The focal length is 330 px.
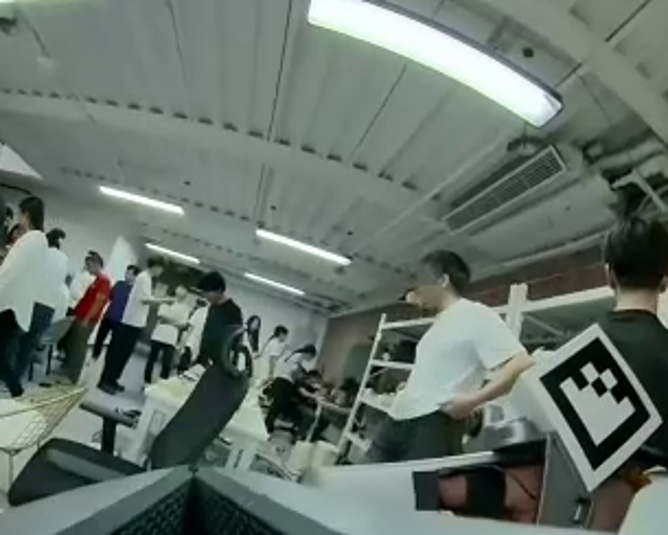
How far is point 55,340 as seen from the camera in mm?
2505

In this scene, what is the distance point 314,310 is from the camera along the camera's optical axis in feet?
17.470

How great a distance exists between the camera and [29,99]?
2322mm

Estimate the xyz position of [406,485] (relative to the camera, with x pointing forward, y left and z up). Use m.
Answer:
(0.141, -0.040, -0.097)

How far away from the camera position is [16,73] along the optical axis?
2015mm

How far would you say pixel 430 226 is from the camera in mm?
3838

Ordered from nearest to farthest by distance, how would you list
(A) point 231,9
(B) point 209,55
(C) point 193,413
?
(C) point 193,413
(A) point 231,9
(B) point 209,55

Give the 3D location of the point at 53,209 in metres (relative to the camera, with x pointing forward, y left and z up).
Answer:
(3.912, 4.217, 1.093)

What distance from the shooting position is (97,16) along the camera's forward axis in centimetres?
163.1

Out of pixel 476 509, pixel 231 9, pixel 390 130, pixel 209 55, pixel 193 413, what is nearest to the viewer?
pixel 476 509

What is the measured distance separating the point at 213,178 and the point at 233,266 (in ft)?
5.135

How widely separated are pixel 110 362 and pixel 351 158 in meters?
3.452

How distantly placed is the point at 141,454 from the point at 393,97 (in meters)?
2.594

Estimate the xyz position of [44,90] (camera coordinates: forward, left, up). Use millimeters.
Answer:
(2308, 2653, 1957)

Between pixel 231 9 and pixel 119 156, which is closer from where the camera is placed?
pixel 231 9

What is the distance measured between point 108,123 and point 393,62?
2524 millimetres

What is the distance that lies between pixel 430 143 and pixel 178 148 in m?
2.416

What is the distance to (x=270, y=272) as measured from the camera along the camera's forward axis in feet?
16.483

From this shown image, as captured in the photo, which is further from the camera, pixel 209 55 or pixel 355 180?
pixel 355 180

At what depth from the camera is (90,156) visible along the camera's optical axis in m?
3.513

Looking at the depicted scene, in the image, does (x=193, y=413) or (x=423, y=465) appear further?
(x=193, y=413)

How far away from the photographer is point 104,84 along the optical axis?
90.62 inches

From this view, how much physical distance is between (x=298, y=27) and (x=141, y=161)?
2.748 metres
